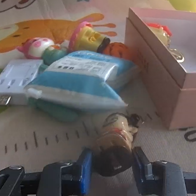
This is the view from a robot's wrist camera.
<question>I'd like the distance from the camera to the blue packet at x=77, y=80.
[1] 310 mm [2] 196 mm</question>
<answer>[2]</answer>
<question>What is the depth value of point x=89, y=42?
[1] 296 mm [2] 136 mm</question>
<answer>[1]</answer>
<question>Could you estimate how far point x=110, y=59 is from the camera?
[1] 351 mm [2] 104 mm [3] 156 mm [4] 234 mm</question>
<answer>[4]</answer>
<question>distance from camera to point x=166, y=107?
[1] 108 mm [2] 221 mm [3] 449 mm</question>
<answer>[2]</answer>
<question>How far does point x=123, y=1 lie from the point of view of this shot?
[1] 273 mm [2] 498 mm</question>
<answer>[2]</answer>
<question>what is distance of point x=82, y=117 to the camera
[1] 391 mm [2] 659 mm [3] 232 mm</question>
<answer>[3]</answer>
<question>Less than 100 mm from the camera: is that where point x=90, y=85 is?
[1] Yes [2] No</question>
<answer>[2]</answer>
